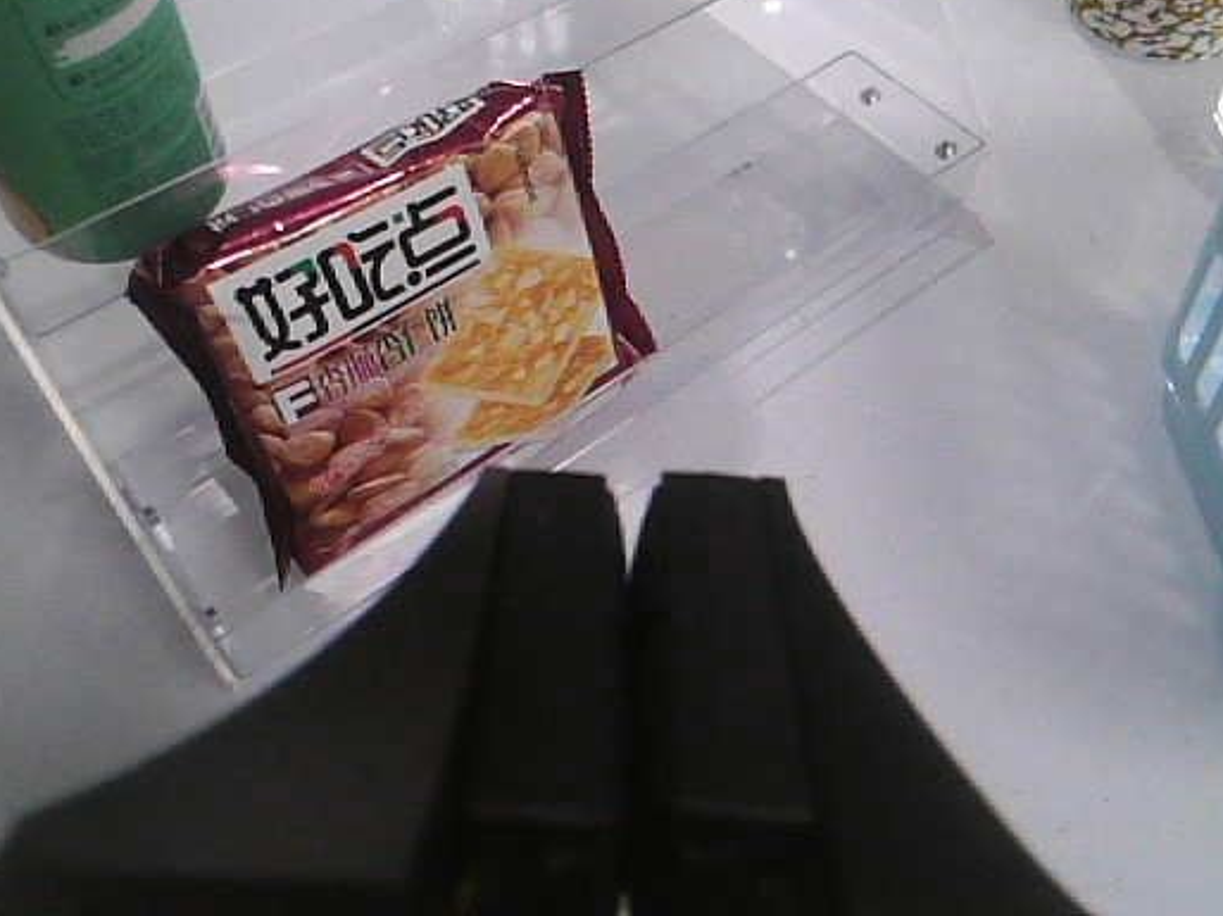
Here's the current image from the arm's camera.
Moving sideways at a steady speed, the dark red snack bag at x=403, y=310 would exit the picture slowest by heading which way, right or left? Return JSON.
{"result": "right"}
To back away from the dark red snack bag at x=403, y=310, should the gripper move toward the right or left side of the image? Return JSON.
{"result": "right"}
